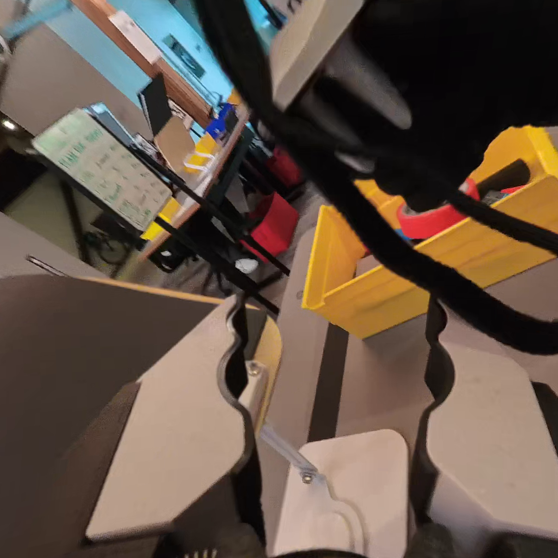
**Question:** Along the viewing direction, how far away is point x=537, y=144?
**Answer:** Close to 38.2 centimetres.

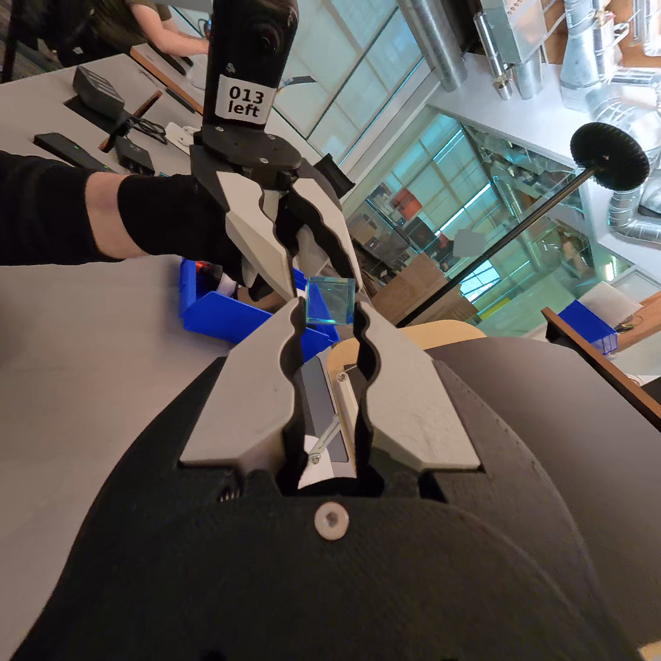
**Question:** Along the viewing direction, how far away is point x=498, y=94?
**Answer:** Close to 341.1 centimetres.

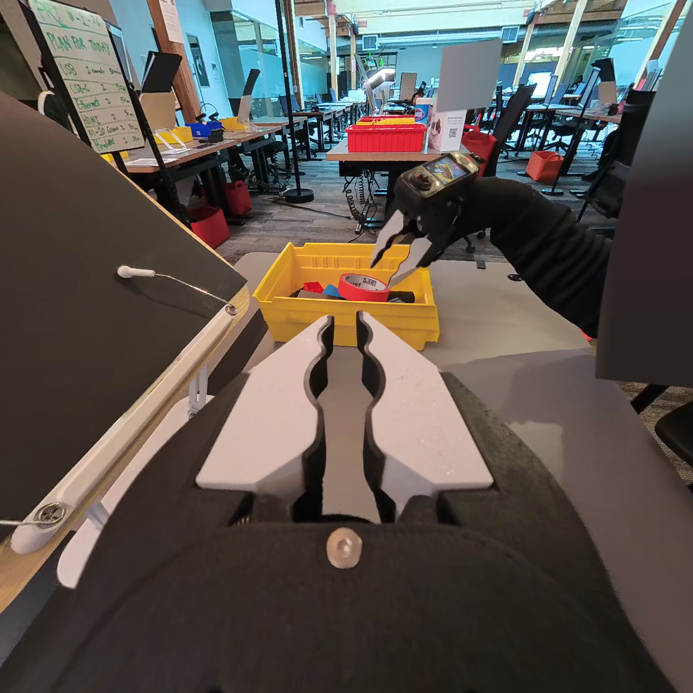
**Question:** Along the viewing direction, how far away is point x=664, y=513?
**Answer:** Close to 30.0 centimetres.

